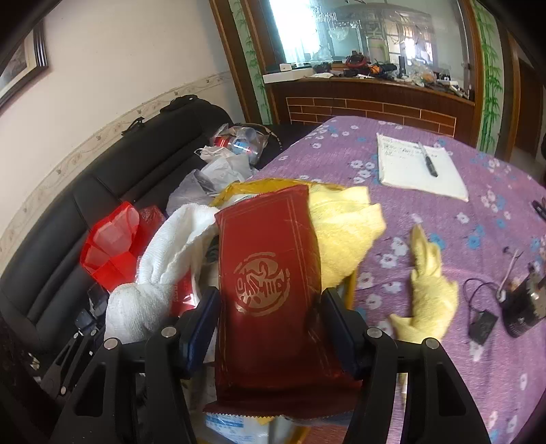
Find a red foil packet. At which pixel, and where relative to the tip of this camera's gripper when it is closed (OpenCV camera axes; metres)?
(270, 273), offset (-0.001, -0.014, -0.008)

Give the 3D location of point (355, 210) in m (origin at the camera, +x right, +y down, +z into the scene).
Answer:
(0.067, -0.020, 0.153)

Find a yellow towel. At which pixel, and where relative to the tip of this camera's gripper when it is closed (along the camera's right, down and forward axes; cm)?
(345, 232), offset (5.4, -3.9, 1.8)

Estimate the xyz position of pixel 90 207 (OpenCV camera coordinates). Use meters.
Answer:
(-0.818, -0.131, 0.694)

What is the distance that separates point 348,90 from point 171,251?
1.115 m

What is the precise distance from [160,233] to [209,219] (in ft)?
0.142

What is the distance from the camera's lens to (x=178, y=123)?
982mm

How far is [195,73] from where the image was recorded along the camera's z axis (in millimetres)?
1100

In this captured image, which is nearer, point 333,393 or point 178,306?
point 333,393

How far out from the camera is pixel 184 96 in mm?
1041

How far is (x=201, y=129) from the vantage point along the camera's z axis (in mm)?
1073

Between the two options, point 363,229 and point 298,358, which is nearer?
point 298,358

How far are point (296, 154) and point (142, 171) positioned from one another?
856 millimetres

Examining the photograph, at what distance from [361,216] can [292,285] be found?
0.262 ft

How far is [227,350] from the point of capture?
4.11 inches

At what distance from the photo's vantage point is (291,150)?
0.410 m

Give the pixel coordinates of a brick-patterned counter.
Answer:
[369, 106]

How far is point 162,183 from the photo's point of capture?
36.08 inches

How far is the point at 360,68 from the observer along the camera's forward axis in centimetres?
75.1

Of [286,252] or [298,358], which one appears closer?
[298,358]

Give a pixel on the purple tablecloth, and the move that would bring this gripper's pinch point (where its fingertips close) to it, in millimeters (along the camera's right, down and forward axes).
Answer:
[427, 212], offset (222, -70, 105)

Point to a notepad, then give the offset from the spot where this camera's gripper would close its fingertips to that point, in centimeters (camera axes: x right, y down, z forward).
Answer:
(416, 171), offset (26.3, -15.2, 16.6)
